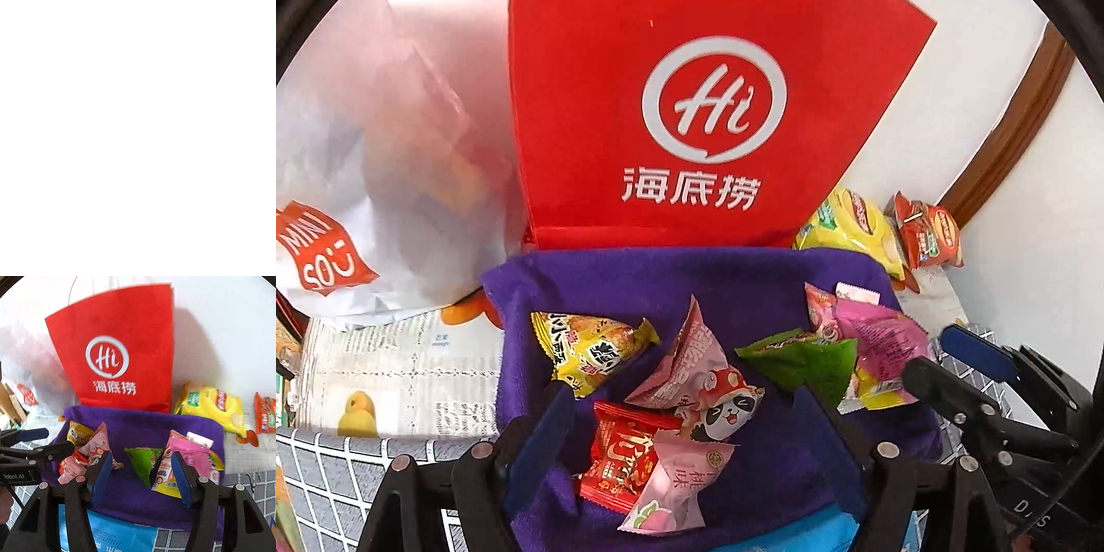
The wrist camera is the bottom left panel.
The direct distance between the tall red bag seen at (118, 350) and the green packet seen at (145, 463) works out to 0.178 m.
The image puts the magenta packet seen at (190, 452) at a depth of 0.174 m.
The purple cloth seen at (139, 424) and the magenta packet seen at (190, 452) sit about 0.133 m from each other.
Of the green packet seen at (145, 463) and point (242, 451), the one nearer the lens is the green packet seen at (145, 463).
